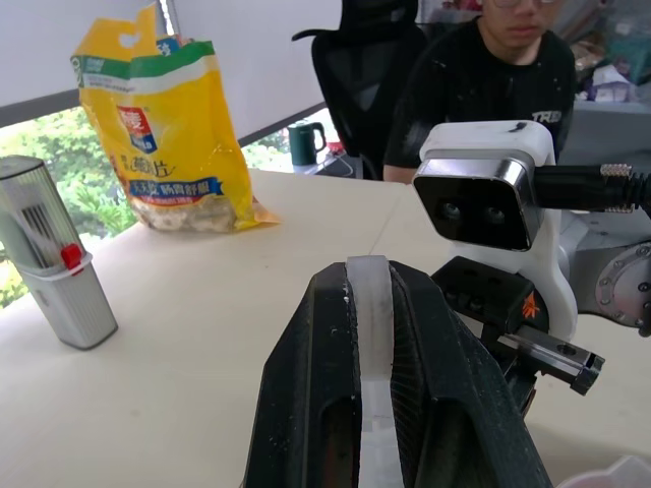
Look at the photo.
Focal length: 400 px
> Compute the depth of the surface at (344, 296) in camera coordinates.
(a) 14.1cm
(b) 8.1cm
(b)
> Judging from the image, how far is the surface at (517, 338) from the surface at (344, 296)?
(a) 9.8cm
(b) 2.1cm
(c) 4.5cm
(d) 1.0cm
(a)
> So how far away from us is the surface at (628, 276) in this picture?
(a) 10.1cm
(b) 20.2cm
(b)
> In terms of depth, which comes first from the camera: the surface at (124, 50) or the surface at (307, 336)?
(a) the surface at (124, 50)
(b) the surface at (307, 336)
(b)
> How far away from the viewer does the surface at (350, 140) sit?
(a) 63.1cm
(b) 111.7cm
(b)
